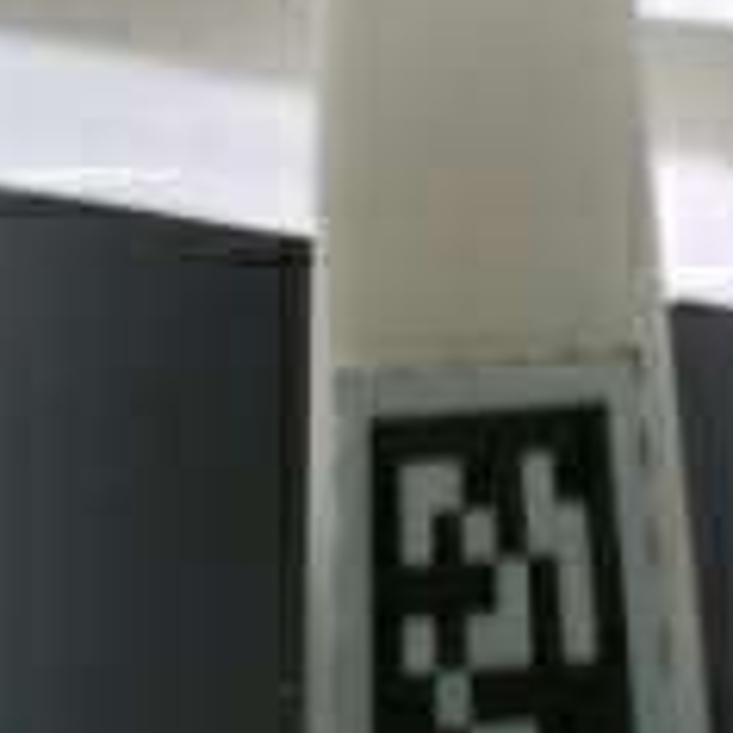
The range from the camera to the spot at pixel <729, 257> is 0.169 m.
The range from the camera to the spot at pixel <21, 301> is 0.226 m.
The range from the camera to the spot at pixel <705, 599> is 0.273 m.
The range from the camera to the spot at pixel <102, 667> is 0.296 m.
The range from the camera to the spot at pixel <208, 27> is 0.158 m.
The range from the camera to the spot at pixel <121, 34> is 0.156 m.
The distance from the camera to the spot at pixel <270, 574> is 0.273 m.
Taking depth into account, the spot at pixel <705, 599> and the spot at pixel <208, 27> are 0.180 m apart.
